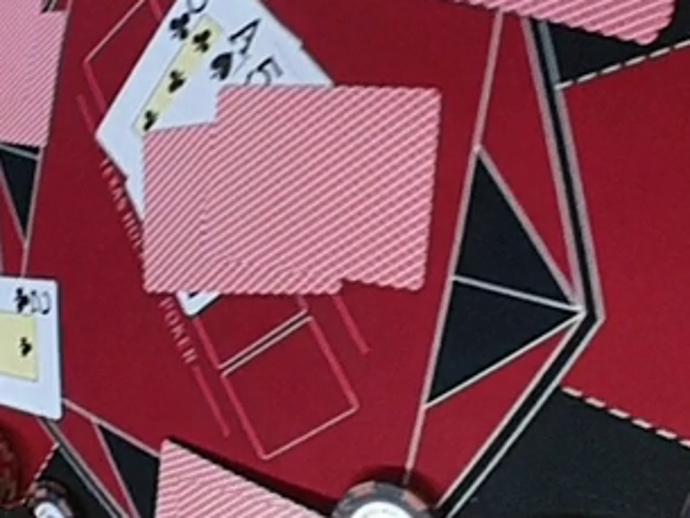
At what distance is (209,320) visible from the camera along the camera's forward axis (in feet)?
0.929

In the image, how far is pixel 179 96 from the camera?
28.8 cm

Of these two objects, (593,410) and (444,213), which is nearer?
(593,410)

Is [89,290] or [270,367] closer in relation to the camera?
[270,367]

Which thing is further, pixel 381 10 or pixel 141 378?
pixel 141 378

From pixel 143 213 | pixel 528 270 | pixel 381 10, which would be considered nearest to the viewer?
pixel 528 270

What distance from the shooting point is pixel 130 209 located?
0.303 m

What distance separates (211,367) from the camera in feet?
0.931

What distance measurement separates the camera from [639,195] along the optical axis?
206mm

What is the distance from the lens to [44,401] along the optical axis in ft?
1.099

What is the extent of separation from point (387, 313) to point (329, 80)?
0.080m

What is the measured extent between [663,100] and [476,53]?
0.197ft

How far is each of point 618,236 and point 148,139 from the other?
18.3cm

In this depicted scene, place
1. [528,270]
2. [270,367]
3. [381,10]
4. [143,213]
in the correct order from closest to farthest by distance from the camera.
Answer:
1. [528,270]
2. [381,10]
3. [270,367]
4. [143,213]

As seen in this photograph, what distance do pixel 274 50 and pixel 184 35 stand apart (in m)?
0.045

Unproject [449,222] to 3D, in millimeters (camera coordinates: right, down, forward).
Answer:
(32, -11, 235)

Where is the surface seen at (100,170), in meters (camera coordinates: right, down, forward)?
(-0.102, -0.035, 0.311)

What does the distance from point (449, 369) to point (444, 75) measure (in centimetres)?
9.1

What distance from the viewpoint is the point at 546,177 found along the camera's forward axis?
0.719ft

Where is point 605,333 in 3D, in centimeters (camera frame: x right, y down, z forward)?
(7.4, 2.2, 21.2)

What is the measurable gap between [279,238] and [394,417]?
0.073 meters

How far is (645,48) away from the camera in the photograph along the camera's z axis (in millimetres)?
202

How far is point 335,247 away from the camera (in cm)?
25.5
